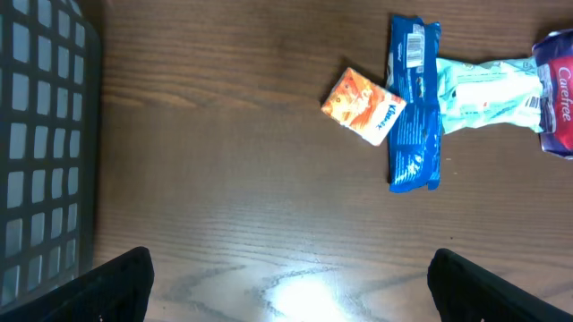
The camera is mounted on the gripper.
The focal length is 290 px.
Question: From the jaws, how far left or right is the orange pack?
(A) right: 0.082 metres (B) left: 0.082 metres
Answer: A

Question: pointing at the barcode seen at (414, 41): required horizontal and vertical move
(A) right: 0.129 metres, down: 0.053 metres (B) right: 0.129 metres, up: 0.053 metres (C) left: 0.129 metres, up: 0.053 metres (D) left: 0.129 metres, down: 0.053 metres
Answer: B

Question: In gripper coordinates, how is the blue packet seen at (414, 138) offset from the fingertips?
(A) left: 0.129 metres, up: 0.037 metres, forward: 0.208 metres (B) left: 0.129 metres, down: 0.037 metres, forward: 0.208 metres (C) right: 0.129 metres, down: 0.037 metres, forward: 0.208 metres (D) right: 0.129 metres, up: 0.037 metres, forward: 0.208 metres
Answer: C

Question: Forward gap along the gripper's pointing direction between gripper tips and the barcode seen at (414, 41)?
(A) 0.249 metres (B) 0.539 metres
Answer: A

